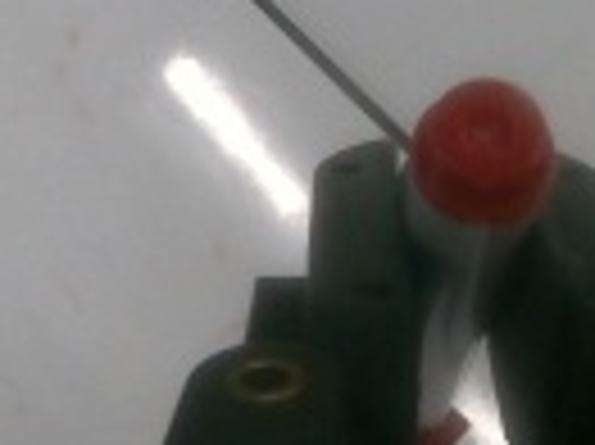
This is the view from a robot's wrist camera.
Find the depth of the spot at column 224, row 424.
I'd estimate 6.9 cm.
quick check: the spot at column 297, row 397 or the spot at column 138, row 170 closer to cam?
Pretty sure it's the spot at column 297, row 397.
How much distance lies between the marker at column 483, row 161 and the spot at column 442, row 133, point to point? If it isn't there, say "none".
About 0.4 cm.
